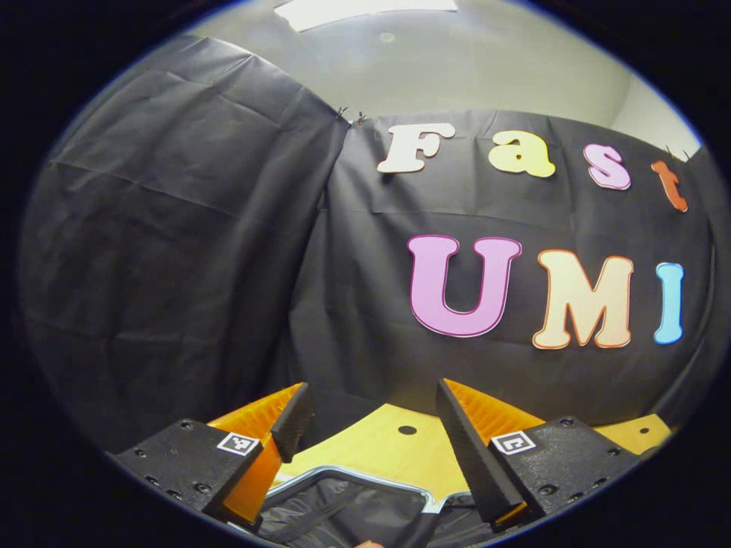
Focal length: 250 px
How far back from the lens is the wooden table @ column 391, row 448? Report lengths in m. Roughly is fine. The wooden table @ column 391, row 448 is at a depth of 0.45 m.
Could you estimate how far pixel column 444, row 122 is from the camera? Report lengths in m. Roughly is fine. In camera coordinates, pixel column 444, row 122 has a depth of 0.77 m.
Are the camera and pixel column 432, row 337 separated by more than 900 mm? no
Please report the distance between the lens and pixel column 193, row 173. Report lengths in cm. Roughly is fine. Measured from the camera, pixel column 193, row 173 is 44 cm away.
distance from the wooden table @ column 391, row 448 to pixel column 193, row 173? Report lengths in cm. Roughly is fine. Measured in 3D, the distance from the wooden table @ column 391, row 448 to pixel column 193, row 173 is 90 cm.
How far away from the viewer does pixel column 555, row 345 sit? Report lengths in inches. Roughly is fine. The depth of pixel column 555, row 345 is 19 in.
